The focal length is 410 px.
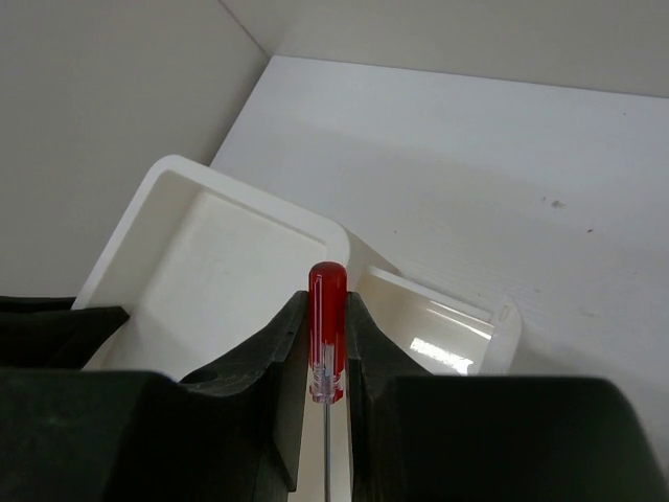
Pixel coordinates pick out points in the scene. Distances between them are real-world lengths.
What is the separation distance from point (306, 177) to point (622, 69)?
0.413m

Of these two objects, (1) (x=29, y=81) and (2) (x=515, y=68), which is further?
(1) (x=29, y=81)

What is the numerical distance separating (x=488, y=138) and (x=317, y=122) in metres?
0.280

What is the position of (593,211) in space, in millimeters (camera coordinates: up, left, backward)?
(38, -261, -425)

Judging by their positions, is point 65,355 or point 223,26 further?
point 223,26

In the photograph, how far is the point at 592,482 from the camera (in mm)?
29

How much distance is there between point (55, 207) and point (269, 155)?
0.334 meters

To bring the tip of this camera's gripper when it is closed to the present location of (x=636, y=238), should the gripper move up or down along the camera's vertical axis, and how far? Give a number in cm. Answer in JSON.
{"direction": "up", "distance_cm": 2.8}

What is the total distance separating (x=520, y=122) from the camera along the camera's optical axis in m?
0.498

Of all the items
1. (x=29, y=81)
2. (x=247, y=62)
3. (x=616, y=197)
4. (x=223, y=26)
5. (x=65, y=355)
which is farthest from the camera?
(x=247, y=62)

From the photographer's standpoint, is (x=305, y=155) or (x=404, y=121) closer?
(x=404, y=121)

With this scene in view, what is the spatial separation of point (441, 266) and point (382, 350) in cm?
40.8

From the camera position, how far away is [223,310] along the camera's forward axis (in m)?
0.295

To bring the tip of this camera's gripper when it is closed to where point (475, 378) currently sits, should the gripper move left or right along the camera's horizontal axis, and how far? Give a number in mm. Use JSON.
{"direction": "right", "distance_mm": 17}

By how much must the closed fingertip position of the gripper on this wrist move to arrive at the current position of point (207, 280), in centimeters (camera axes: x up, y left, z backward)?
(-0.6, 9.8, -16.3)

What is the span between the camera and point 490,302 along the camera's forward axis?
44.3cm

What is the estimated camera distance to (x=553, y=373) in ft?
1.295

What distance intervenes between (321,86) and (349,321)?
65.1cm

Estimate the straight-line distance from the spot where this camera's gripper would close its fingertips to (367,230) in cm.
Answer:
40.4

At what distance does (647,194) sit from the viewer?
16.00 inches

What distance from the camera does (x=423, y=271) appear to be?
0.492 meters

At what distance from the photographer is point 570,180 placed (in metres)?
0.447

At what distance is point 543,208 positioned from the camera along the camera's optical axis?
45.0 cm

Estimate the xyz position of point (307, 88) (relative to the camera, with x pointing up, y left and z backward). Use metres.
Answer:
(0.275, 0.062, -0.705)

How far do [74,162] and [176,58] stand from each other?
0.768 feet

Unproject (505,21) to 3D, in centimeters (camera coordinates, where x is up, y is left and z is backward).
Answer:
(24.3, -17.4, -43.6)

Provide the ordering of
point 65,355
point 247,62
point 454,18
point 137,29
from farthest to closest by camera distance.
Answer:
1. point 247,62
2. point 137,29
3. point 454,18
4. point 65,355
